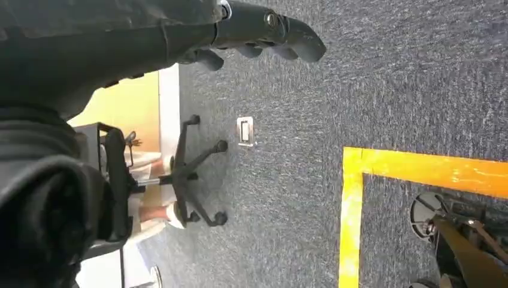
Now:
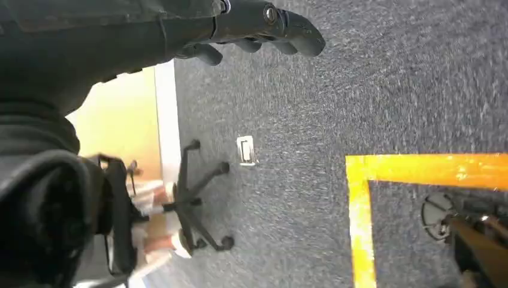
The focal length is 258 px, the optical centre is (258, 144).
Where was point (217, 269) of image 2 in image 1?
[208, 241]
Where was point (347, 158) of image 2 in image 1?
[345, 149]
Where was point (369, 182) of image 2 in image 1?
[363, 175]
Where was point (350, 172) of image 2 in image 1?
[346, 163]
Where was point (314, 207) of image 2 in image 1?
[308, 193]
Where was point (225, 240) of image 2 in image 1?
[218, 216]
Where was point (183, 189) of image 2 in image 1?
[180, 164]
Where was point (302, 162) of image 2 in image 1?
[300, 148]
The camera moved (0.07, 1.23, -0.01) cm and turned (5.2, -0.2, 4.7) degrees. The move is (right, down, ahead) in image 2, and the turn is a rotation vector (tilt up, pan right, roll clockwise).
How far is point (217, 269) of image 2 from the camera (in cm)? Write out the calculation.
Same point in image 1: (208, 241)
Lens distortion: small
With the camera's turn undone = (208, 241) rotated by (-5.2, 0.2, -4.7) degrees = (216, 273)
Shift in y = 273 - 269 = 4 px, too small to triangulate
Depth: about 78.2 cm
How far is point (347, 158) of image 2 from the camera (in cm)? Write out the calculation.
Same point in image 1: (345, 149)
Lens distortion: small
With the camera's turn undone = (345, 149) rotated by (-5.2, 0.2, -4.7) degrees = (347, 165)
Shift in y = 165 - 158 = 7 px, too small to triangulate
Depth: about 42.6 cm
